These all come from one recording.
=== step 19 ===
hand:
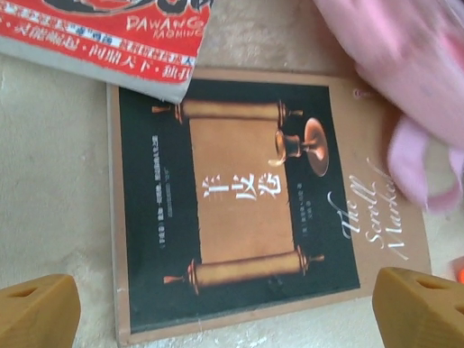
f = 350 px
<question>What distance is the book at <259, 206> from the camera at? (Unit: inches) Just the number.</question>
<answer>8.1</answer>
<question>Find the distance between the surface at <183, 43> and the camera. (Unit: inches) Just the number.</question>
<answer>7.4</answer>
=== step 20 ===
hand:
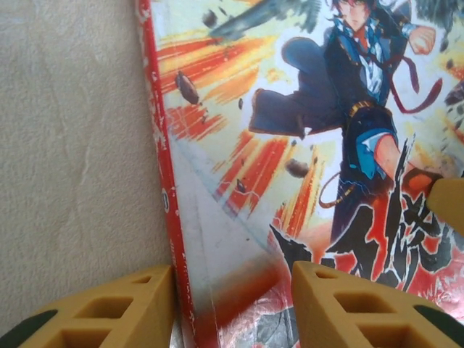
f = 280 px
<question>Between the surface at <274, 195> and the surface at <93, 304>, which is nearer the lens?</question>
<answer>surface at <93, 304></answer>
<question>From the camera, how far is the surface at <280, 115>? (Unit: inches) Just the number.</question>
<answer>3.9</answer>
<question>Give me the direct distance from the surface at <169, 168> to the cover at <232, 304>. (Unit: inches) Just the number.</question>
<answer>1.9</answer>
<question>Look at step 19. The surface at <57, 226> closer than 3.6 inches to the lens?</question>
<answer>Nope</answer>
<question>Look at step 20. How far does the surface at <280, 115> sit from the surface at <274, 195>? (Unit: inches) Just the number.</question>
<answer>1.1</answer>
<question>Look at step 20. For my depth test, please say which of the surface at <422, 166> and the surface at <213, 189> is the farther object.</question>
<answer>surface at <422, 166></answer>
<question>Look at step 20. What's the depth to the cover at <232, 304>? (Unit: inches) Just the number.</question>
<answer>3.5</answer>
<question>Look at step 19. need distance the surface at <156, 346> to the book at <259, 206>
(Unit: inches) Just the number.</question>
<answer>3.6</answer>
